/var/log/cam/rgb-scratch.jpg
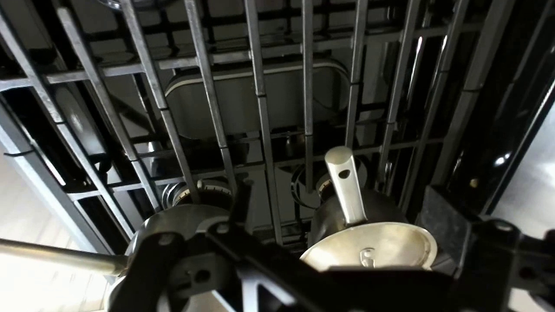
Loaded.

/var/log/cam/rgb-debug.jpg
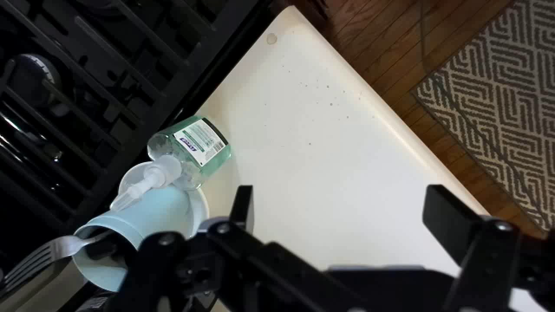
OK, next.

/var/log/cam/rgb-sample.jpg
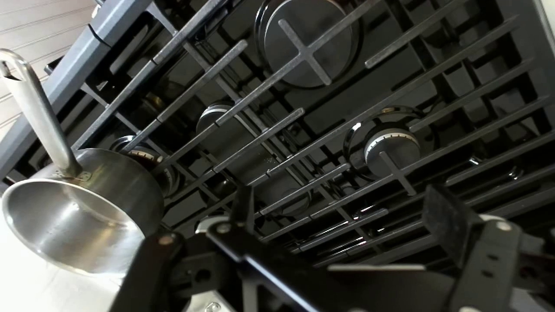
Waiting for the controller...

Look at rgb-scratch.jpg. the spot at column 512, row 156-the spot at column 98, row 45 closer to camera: the spot at column 98, row 45
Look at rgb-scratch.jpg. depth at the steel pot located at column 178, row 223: 38.0 centimetres
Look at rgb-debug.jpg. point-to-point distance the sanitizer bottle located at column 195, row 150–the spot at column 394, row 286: 29.9 centimetres
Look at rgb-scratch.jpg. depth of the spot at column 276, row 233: 49.3 centimetres
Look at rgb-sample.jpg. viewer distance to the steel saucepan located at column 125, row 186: 41.4 centimetres
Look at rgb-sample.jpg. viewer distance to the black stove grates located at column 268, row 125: 42.3 centimetres
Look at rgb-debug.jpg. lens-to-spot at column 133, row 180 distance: 44.7 centimetres
